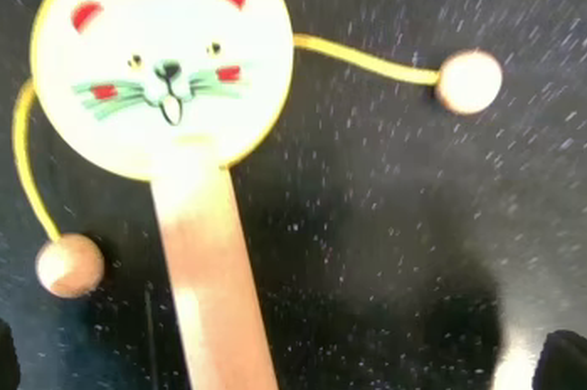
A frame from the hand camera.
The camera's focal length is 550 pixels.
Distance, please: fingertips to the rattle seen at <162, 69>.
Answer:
51 millimetres
